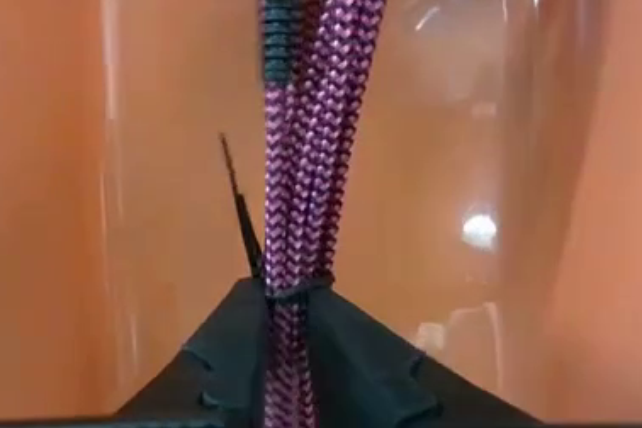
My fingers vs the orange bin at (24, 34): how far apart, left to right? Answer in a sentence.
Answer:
To line the gripper up with the orange bin, it needs to move 0.066 meters left.
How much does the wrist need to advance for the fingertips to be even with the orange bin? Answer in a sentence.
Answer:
Only counting the approach direction, the orange bin is forward of the fingertip plane by 0.050 meters.
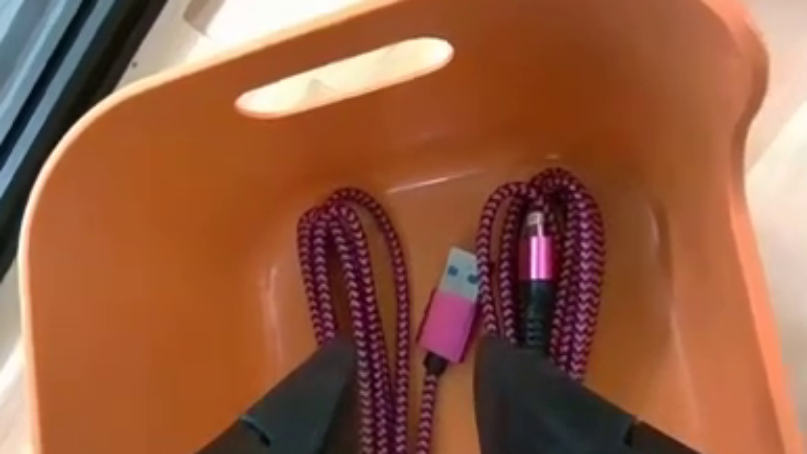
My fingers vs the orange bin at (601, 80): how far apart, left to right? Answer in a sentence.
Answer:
To line the gripper up with the orange bin, it needs to move 0.042 meters right.
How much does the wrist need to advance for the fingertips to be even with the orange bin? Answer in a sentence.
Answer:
Only counting the approach direction, the orange bin is forward of the fingertip plane by 0.051 meters.
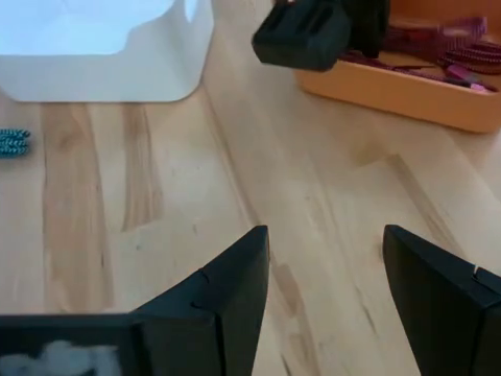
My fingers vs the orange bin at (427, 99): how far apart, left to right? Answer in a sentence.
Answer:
To line the gripper up with the orange bin, it needs to move 0.080 meters right.
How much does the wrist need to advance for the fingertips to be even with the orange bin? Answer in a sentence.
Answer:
Only counting the approach direction, the orange bin is forward of the fingertip plane by 0.155 meters.
